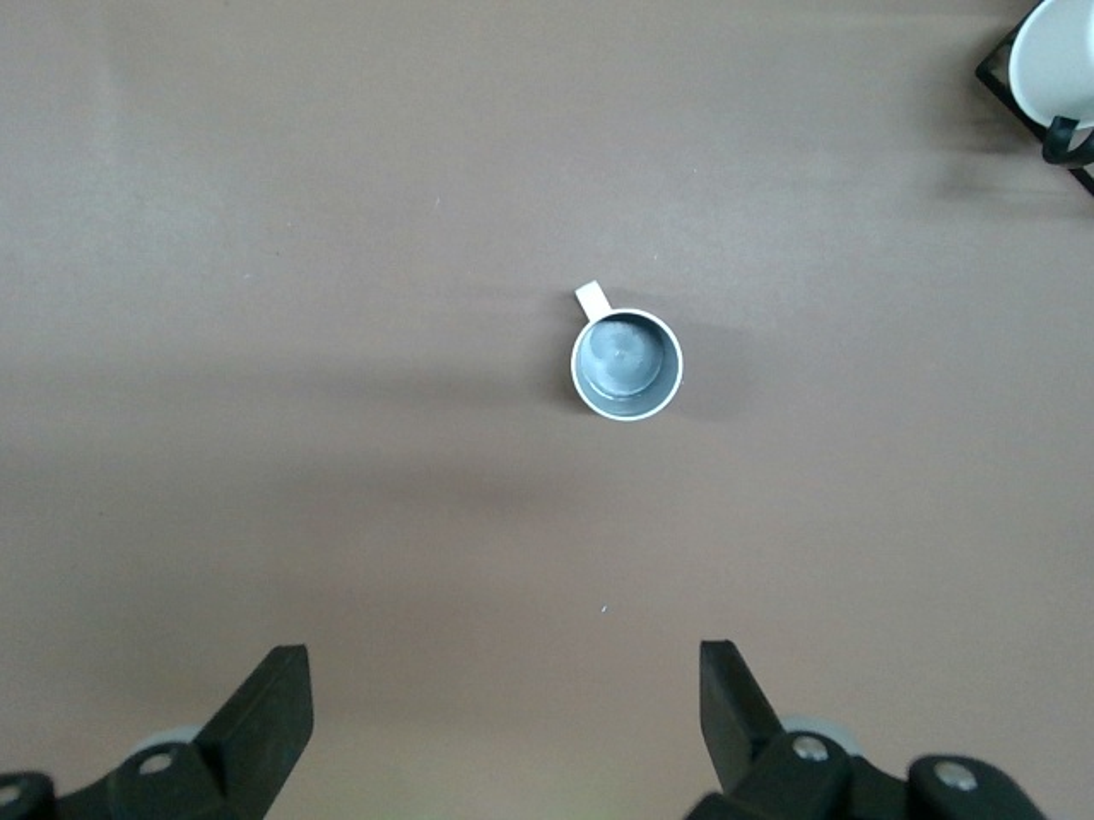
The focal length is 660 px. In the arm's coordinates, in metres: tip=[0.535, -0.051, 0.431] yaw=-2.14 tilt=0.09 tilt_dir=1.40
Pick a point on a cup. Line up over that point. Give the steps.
Cup: at (628, 359)
Going straight down, the gripper lands at: (577, 403)
Gap right in the picture ≈ 0.045 m
Gap up in the picture ≈ 0.041 m
Picture right, in the arm's axes = (cos(yaw), sin(yaw)) = (cos(-2.14), sin(-2.14)) = (-0.539, -0.842)
Picture up, in the arm's axes = (-sin(yaw), cos(yaw)) = (0.842, -0.539)
Move = gap right × picture right + gap up × picture up = 0.045 × (-0.539, -0.842) + 0.041 × (0.842, -0.539) = (0.010, -0.060) m
Target = tip + move = (0.535, -0.051) + (0.010, -0.060) = (0.545, -0.111) m
Length of the move = √(0.010² + (-0.060)²) = 0.061 m
Lined up to begin with (within 0.02 m)? 0.061 ≥ 0.02, so no
